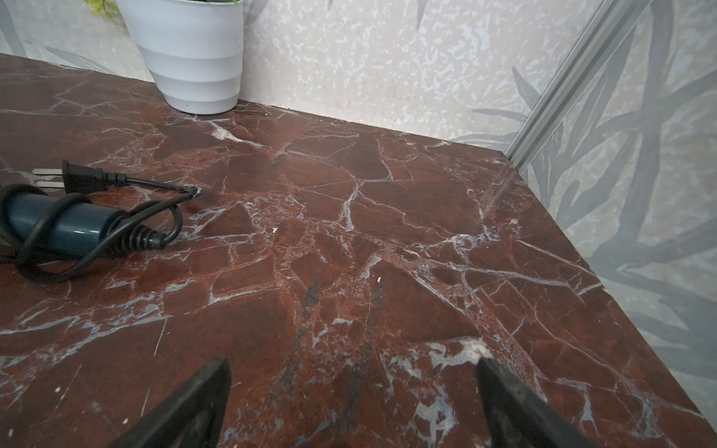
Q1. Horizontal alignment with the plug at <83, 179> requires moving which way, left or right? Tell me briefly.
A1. Left, that's it.

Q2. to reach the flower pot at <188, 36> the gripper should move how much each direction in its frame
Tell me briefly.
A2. 173 mm left, 136 mm up and 254 mm forward in the hand's frame.

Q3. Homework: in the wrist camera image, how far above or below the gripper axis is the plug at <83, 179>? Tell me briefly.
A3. It's 27 mm up.

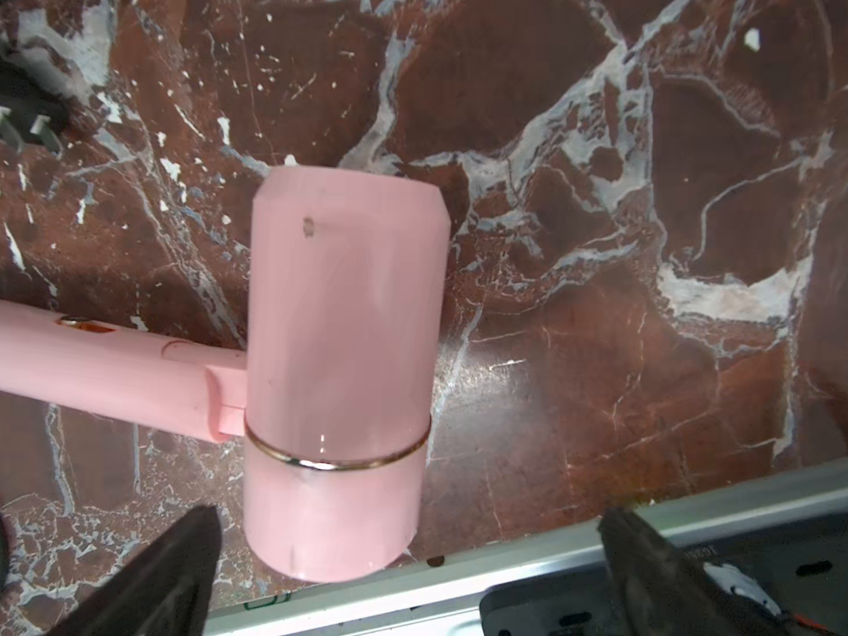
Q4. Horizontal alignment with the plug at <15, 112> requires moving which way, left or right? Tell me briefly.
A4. Left, that's it.

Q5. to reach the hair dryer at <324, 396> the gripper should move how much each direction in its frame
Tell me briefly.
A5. 25 mm left, 12 mm up and 29 mm forward in the hand's frame.

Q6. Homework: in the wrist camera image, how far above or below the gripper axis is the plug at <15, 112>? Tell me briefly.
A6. It's 82 mm up.

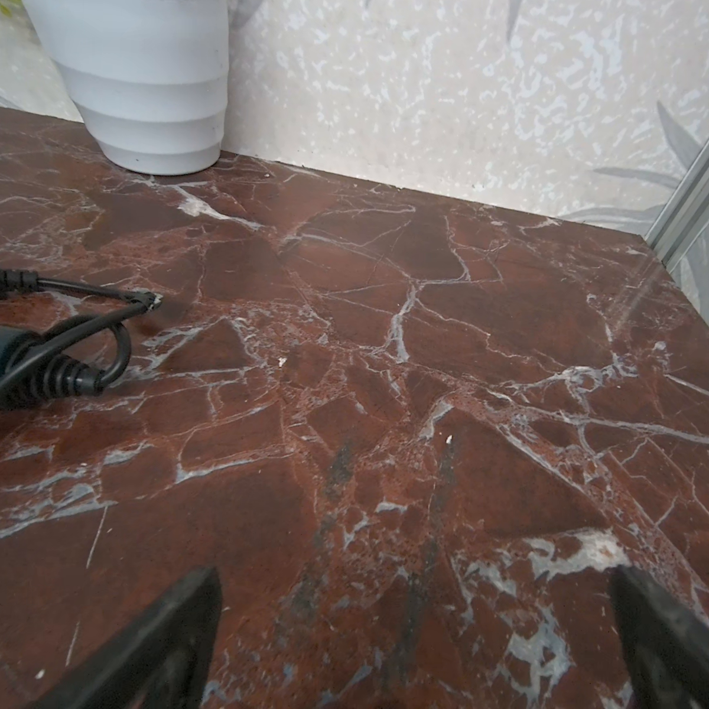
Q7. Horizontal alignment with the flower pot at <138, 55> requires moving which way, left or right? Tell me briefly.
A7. Left, that's it.

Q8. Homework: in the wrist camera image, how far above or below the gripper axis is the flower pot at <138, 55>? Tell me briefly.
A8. It's 137 mm up.

